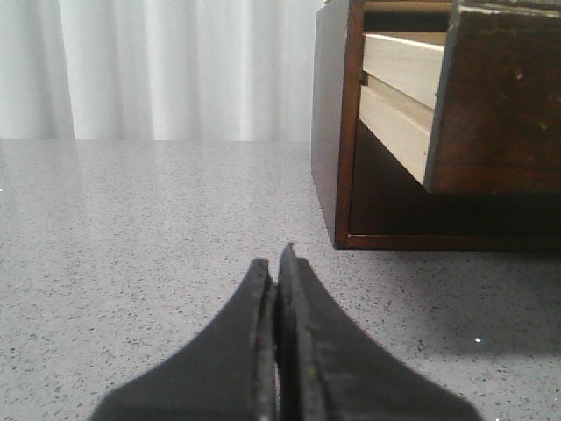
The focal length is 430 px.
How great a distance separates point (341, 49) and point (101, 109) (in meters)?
0.558

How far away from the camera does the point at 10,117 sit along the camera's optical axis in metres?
0.768

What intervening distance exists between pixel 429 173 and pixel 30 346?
0.798ft

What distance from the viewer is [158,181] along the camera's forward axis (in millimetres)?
556

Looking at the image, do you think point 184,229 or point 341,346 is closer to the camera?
point 341,346

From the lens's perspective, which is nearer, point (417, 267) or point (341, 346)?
point (341, 346)

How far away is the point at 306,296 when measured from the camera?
3.51 inches

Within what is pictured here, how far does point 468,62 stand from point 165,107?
65.9 centimetres

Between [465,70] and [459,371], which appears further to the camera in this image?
[459,371]

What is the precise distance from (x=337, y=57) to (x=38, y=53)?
596 mm

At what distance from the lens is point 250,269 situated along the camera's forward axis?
11.0 cm

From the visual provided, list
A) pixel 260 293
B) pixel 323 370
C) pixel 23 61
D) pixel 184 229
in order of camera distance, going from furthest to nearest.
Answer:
pixel 23 61
pixel 184 229
pixel 260 293
pixel 323 370

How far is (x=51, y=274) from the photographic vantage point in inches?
13.15

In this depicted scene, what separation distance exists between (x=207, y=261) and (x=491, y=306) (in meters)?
0.213

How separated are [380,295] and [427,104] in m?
0.160

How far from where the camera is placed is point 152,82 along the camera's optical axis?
0.743 meters

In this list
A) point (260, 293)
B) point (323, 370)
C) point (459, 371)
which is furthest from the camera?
point (459, 371)

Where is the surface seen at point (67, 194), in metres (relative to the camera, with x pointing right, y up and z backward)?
(-0.250, -0.004, -0.507)

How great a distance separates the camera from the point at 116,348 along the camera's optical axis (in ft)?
0.830

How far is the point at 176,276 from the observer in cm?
33.1

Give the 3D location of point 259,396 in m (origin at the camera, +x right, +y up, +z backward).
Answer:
(-0.003, -0.029, -0.061)

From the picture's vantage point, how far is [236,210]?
0.462 meters

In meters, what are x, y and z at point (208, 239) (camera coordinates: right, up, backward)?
(-0.067, -0.044, -0.391)
